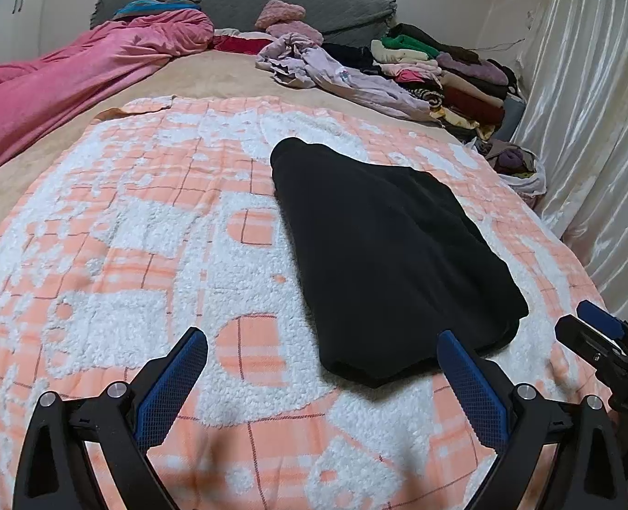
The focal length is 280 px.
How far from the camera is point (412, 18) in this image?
1485 mm

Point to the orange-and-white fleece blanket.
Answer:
(127, 246)

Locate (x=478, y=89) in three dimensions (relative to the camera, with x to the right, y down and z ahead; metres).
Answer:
(1.046, -1.062, 1.370)

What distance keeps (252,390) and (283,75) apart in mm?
885

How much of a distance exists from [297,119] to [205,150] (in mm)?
226

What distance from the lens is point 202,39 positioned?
1078mm

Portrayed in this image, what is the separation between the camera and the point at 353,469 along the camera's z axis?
13.5cm

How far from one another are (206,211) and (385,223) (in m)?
0.17

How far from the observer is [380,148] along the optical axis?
1.668 feet

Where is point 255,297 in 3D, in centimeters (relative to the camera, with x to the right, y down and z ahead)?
(-4.5, 3.2, 21.2)

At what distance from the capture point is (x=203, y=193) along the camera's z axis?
0.930 feet

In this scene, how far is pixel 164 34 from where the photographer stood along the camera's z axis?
0.79 metres

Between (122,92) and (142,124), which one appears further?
(122,92)

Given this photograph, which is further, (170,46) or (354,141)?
(170,46)

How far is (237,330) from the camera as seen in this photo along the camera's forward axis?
18.8cm

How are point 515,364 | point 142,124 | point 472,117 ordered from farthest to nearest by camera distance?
point 472,117
point 142,124
point 515,364

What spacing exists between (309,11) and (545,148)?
1.78 meters

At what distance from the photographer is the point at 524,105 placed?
1.34 metres

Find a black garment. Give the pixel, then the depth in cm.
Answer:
(386,255), 20.2 cm

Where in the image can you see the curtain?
(598,121)
